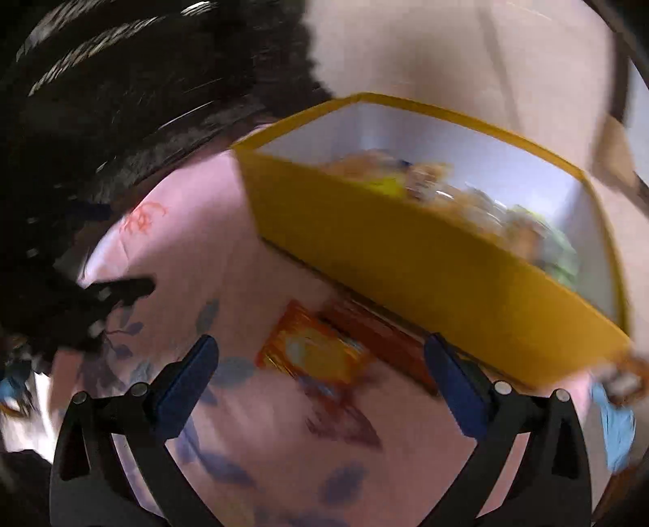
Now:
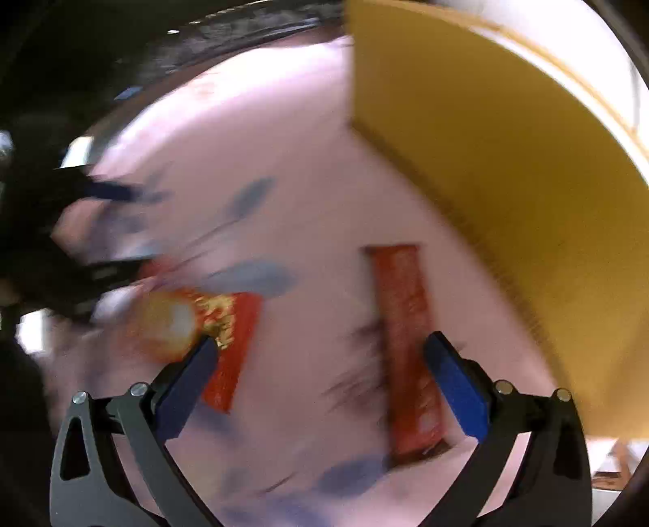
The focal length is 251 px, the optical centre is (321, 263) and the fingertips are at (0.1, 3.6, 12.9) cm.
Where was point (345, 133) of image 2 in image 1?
[262, 245]
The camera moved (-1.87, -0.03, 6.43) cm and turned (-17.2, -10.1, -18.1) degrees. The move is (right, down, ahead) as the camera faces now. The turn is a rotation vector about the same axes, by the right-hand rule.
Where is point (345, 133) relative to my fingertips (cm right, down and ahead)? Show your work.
In image 1: (262, 245)
Lens distortion: too large to triangulate
Depth ≈ 17.8 cm
Right of the camera ≈ 1.9 cm
Down from the camera ≈ -10.3 cm
From the fingertips = (right, down, depth) - fingertips = (1.9, -10.3, 17.8) - (0.1, 3.6, 12.9) = (1.8, -13.9, 4.9) cm
Would the fingertips close on that exact spot? no
